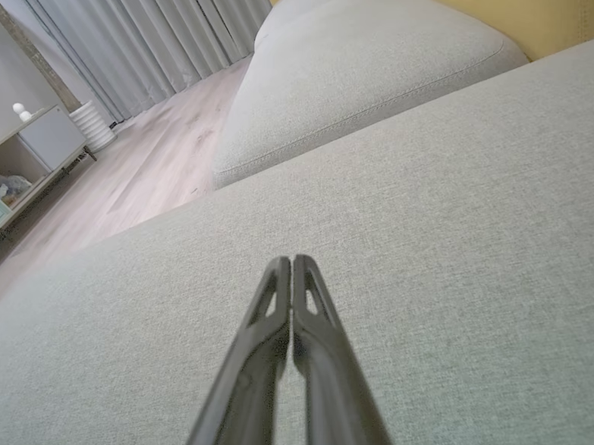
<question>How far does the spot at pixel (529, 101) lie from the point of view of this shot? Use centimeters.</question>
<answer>approx. 33.2 centimeters</answer>
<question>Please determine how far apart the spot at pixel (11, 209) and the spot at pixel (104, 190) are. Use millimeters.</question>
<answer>approx. 565 millimeters</answer>
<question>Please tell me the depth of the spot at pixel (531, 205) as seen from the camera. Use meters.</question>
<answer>approx. 0.236 meters</answer>
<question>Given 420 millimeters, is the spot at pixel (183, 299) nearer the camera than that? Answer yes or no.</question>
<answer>yes</answer>
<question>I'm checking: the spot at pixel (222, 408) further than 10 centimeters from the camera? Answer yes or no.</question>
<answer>no</answer>
